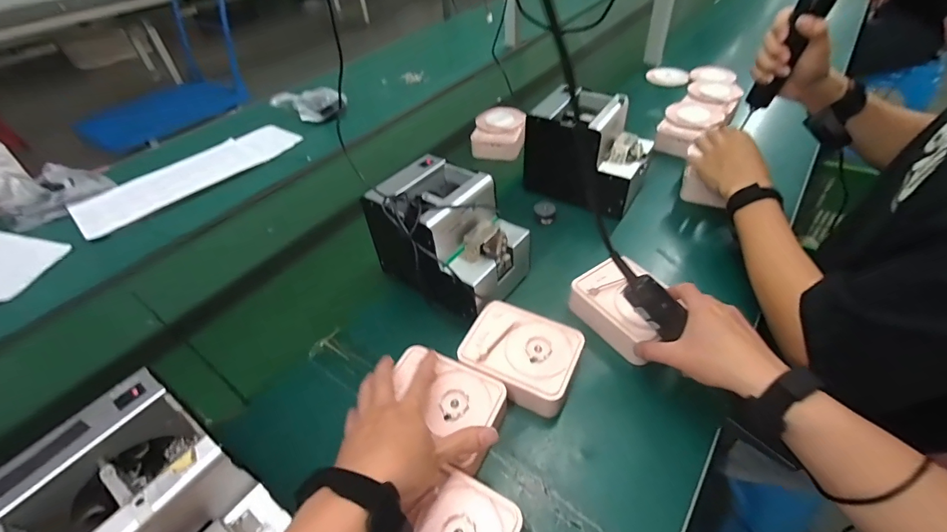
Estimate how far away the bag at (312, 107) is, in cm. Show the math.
Edge pixels: (270, 105), (346, 95)
True size ≈ 19.3 cm
Size in pixels = √((346 − 270)² + (105 − 95)²) = 77 px
Focal length ≈ 420 px
Depth = focal length × true size ÷ size in pixels = 420 × 19.3 ÷ 77 = 105.3 cm
